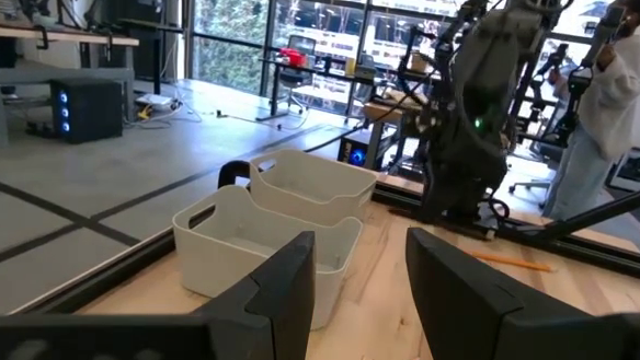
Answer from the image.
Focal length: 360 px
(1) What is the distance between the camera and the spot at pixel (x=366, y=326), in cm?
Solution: I'd say 39.0 centimetres.
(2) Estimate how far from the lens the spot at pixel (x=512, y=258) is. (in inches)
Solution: Its depth is about 23.0 inches.
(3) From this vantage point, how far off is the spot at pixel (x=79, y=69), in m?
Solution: About 2.918 metres.
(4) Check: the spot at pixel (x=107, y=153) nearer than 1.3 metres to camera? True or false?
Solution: False.
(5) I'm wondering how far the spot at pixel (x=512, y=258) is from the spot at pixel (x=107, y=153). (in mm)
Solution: Around 2949 millimetres.
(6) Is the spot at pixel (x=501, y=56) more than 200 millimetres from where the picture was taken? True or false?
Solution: True.
